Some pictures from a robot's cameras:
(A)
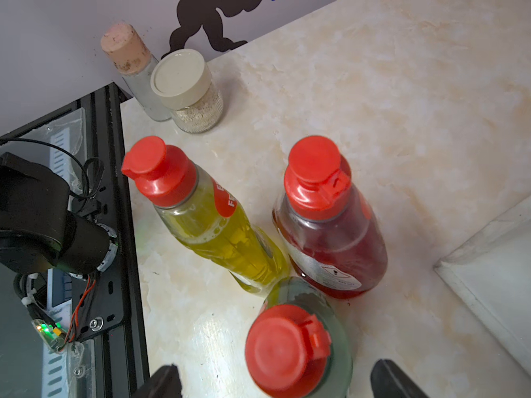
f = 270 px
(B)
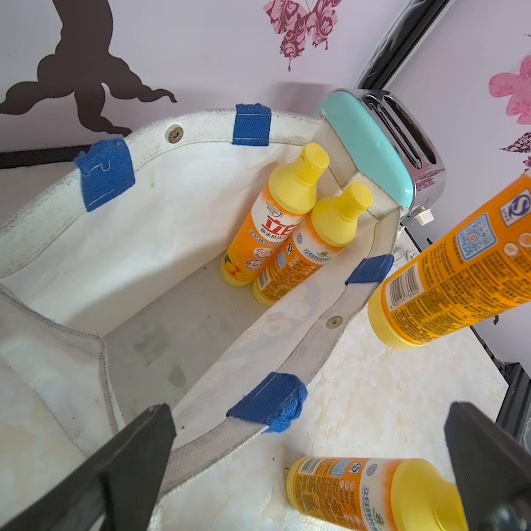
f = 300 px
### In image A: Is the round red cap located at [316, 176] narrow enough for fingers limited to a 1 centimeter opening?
no

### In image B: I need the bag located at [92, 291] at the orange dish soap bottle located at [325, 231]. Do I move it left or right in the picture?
right

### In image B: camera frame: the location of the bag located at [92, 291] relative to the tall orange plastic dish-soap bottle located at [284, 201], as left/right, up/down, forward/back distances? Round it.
left by 17 centimeters, down by 8 centimeters and back by 4 centimeters

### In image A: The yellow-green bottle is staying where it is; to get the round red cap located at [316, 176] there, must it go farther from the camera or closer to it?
farther

